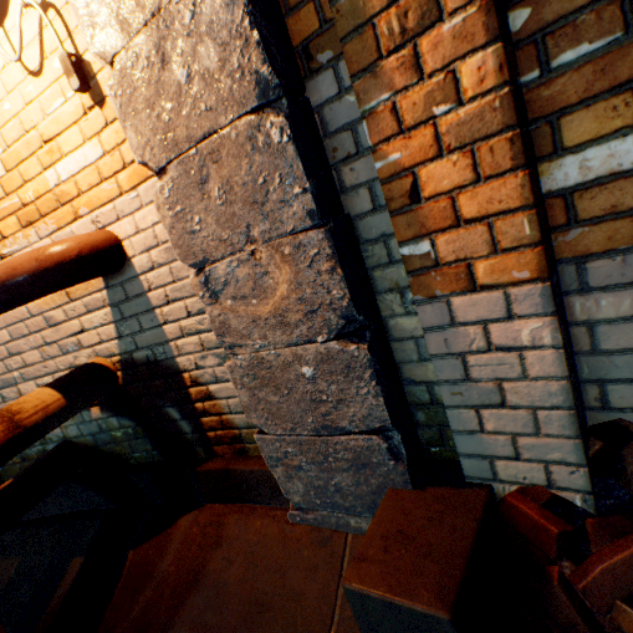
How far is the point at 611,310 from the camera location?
3.74 ft

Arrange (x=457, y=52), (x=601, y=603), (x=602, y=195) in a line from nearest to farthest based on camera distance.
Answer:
(x=457, y=52)
(x=602, y=195)
(x=601, y=603)

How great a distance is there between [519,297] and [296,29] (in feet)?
3.42

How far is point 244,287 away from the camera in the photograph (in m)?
1.47

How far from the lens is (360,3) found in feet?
3.45

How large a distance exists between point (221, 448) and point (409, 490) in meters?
1.13

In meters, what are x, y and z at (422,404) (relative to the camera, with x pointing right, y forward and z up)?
(0.39, 1.52, -0.34)

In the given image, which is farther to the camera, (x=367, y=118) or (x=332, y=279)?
(x=332, y=279)

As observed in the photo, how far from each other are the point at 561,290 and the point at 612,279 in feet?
0.38

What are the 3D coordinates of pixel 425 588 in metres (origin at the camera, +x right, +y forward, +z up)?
(0.29, 1.06, -0.74)

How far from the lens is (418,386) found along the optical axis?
4.92 ft

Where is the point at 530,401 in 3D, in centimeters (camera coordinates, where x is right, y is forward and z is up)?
(61, 119, -25)

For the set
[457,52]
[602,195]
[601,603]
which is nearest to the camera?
[457,52]

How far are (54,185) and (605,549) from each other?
2665mm

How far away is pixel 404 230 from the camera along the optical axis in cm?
120

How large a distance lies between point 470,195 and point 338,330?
56 cm

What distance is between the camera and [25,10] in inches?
67.0

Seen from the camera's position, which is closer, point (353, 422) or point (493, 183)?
point (493, 183)

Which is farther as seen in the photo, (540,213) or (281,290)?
(281,290)

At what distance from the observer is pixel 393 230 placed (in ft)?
4.39

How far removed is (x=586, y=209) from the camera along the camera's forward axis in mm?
1091

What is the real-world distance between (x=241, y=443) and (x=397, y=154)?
5.27 feet

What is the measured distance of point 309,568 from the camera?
166cm
